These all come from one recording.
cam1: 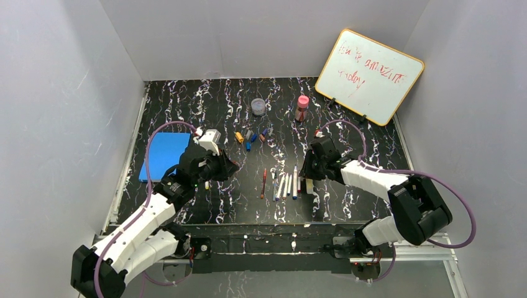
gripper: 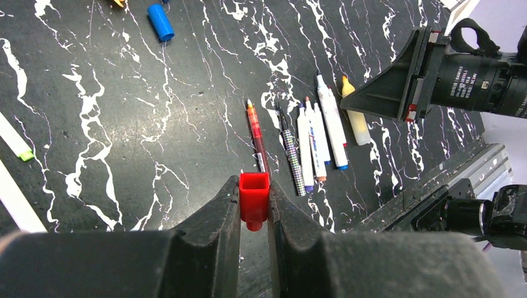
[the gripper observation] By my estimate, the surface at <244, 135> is 310 millimetres from the camera.
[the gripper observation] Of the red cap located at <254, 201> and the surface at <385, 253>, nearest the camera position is the surface at <385, 253>.
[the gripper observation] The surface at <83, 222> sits 228 millimetres from the camera.
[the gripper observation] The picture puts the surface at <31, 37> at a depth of 224 millimetres.
